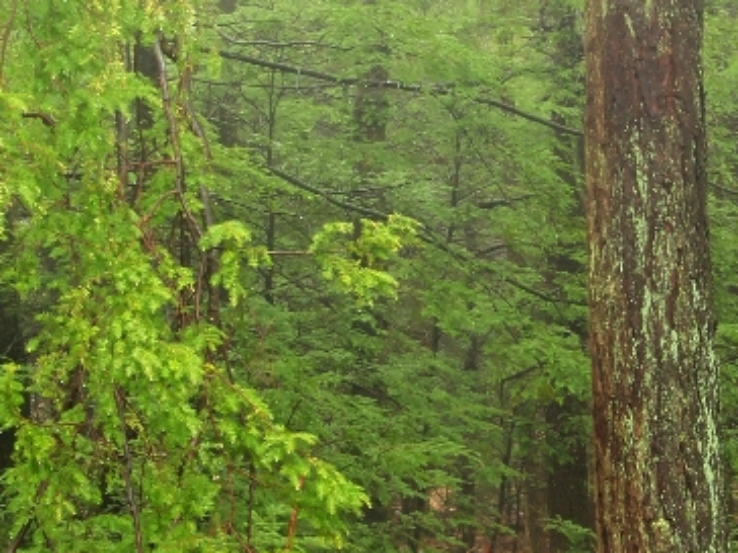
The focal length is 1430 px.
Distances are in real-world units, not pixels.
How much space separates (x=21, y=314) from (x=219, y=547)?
7.13 metres

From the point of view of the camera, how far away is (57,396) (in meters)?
5.06

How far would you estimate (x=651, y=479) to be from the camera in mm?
5330

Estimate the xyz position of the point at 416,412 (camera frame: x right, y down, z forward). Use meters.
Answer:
(0.35, 0.97, 10.30)

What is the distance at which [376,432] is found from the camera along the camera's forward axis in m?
9.49

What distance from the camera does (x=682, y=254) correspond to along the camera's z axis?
534 centimetres

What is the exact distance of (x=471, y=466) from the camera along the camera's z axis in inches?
467

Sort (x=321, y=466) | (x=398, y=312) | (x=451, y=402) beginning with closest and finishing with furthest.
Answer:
(x=321, y=466) → (x=451, y=402) → (x=398, y=312)

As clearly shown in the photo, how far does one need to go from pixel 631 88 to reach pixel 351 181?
6714mm

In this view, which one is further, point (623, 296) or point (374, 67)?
point (374, 67)

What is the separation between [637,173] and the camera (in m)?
5.35

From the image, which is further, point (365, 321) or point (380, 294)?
point (365, 321)

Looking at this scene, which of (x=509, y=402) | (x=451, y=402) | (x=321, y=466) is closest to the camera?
(x=321, y=466)

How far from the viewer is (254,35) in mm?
11927

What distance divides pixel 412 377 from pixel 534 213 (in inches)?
63.7

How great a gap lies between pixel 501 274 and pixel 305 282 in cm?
176

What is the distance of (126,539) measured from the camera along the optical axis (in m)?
5.54

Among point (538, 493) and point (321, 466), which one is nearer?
point (321, 466)

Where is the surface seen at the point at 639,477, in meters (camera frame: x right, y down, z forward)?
(1.02, 0.76, 5.35)

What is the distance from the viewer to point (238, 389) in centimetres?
483

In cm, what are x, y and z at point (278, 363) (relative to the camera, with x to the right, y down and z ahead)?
(-48, 47, 786)

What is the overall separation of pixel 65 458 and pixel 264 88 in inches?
279

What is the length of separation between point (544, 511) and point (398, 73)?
6.32m
